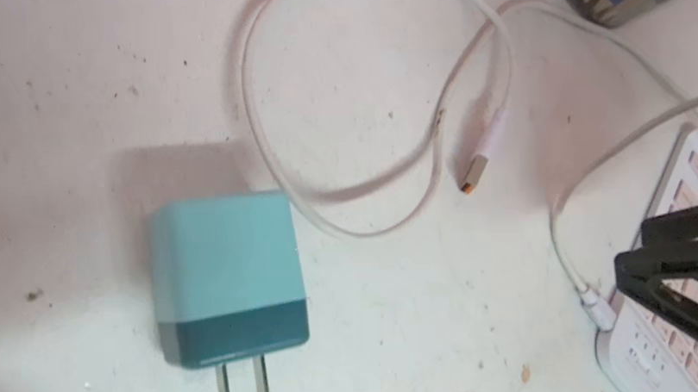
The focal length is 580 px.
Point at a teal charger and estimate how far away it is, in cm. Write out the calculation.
Position in the image: (227, 276)
Endpoints: (155, 314), (304, 297)
Apparent span = √((304 − 155)² + (314 − 297)²) = 150 px
Physical span ≈ 4.3 cm
Distance = focal length × physical span ÷ apparent span = 580 × 4.3 ÷ 150 = 16.6 cm
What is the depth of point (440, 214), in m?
0.234
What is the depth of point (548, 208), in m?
0.264
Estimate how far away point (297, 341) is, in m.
0.171
